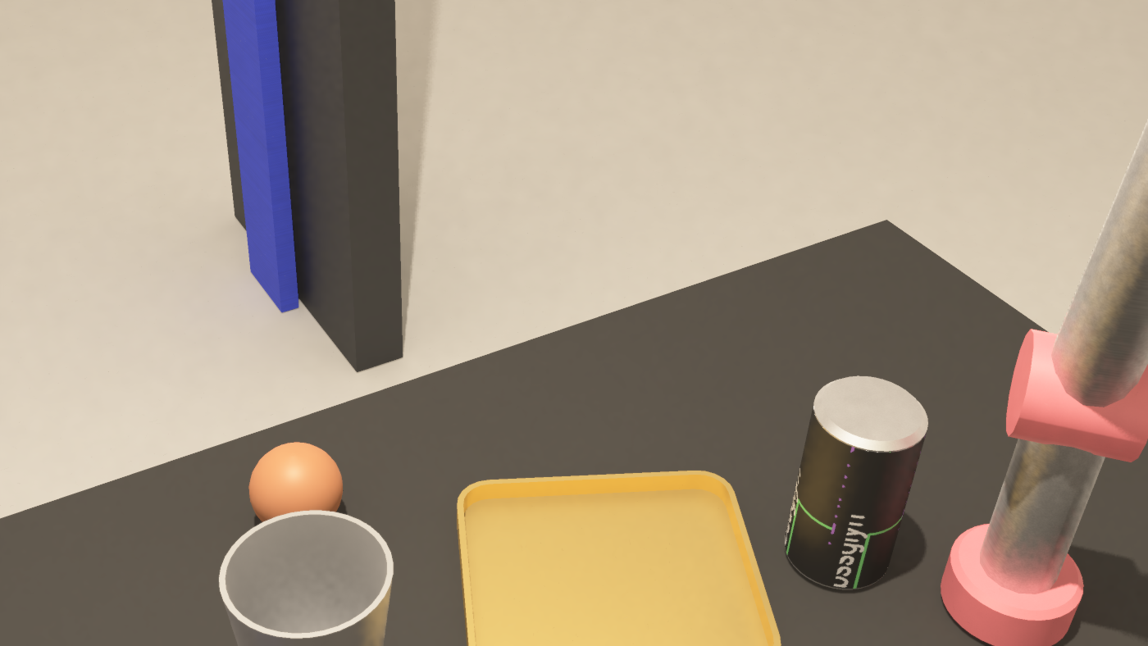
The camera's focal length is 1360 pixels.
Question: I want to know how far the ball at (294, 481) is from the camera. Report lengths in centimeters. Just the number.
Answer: 81.0

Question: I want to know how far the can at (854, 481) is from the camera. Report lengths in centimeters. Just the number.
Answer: 77.7

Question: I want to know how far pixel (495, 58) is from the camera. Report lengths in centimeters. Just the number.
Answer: 338.5

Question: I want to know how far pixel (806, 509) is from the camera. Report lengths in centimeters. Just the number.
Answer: 81.2

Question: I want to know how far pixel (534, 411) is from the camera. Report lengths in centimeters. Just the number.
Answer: 95.1

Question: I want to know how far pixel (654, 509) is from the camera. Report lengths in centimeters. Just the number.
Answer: 87.6

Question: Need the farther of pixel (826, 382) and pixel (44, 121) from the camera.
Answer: pixel (44, 121)

